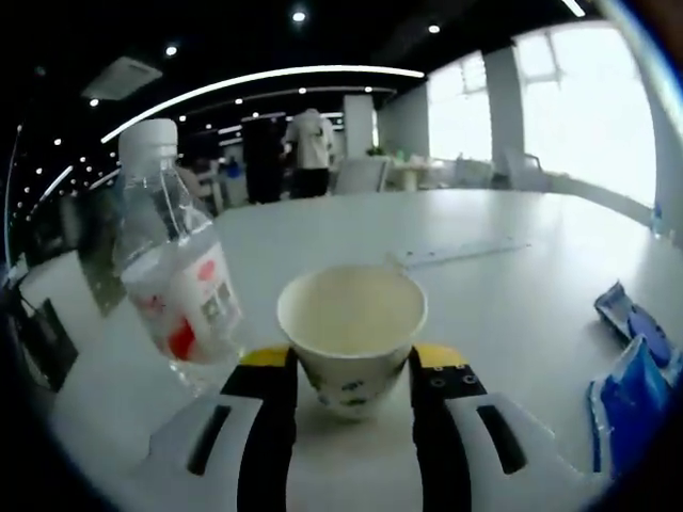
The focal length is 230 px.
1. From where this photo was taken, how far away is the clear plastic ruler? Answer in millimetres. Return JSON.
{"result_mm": 314}
